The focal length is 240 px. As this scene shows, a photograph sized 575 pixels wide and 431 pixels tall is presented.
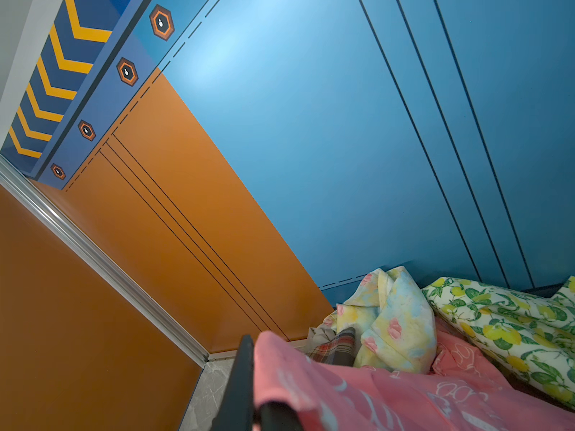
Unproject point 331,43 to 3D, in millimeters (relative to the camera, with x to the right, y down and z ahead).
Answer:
(66, -252, 383)

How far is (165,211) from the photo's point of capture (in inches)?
24.31

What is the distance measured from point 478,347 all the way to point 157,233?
743 mm

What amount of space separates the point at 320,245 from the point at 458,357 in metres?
0.302

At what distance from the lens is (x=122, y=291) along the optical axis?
0.801 metres

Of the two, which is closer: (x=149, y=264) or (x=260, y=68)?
(x=260, y=68)

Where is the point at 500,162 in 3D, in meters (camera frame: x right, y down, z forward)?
(0.345, -0.083, 0.445)

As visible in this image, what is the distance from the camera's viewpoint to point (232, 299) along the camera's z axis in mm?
765

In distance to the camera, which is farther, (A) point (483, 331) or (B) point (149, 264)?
(B) point (149, 264)

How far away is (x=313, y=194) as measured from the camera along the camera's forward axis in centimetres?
52.5

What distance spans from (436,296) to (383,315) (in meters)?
0.102

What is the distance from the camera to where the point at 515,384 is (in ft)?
1.424

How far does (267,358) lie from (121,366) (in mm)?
939

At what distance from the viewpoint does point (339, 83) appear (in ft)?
1.347

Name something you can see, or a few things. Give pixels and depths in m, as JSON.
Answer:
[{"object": "pastel yellow cloth", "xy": [394, 324], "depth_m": 0.508}, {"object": "lemon-print cloth", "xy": [517, 328], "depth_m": 0.409}]

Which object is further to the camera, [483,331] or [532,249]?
[532,249]

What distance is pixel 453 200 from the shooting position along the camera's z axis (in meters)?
0.491

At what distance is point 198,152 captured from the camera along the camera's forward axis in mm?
513
